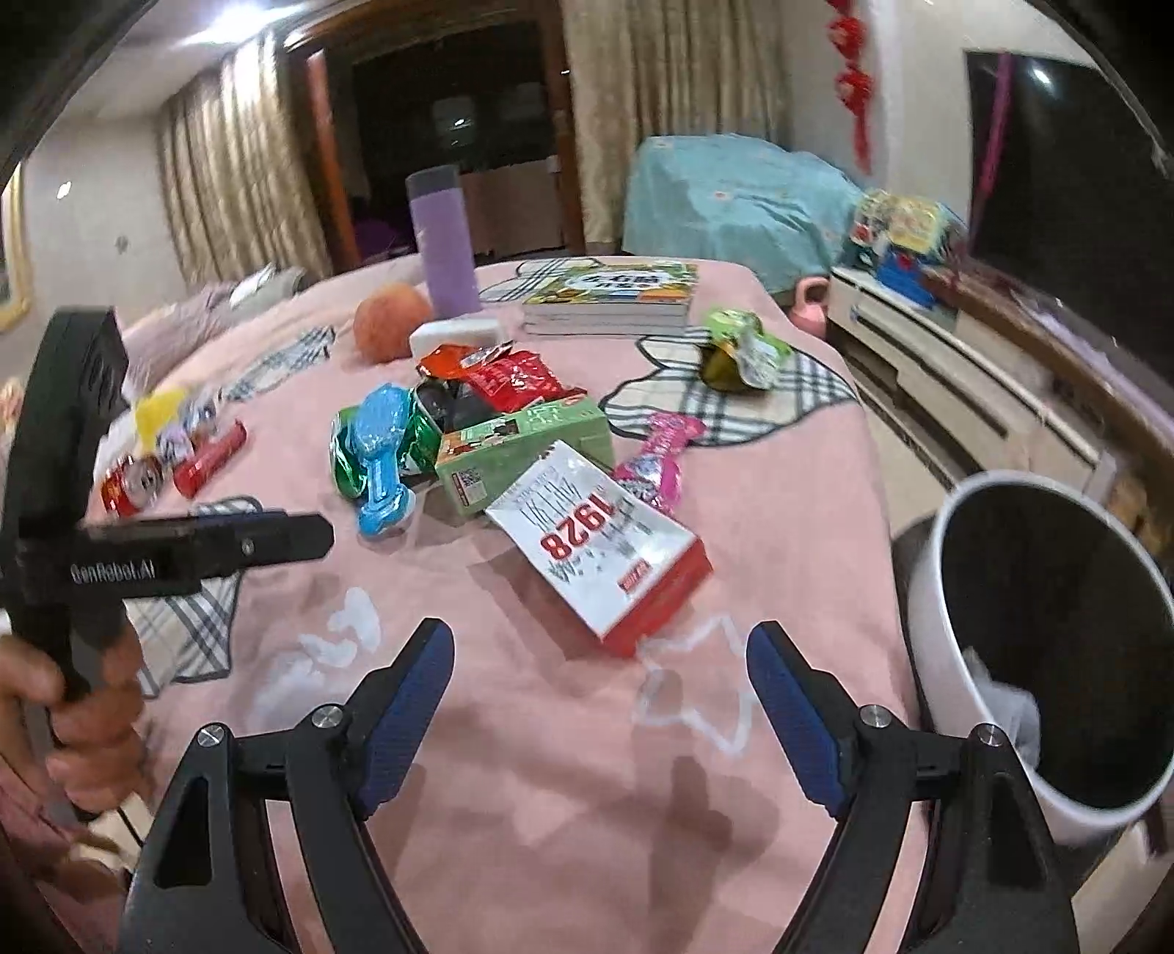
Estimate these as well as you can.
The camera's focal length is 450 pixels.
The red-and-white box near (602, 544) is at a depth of 16.4 centimetres.
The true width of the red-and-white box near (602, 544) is 4.5 centimetres.
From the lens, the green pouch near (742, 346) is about 28.8 centimetres away.
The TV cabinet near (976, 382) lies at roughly 76.8 centimetres from the camera.
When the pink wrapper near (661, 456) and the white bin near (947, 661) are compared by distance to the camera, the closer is the white bin.
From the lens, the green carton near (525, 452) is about 20.9 centimetres away.
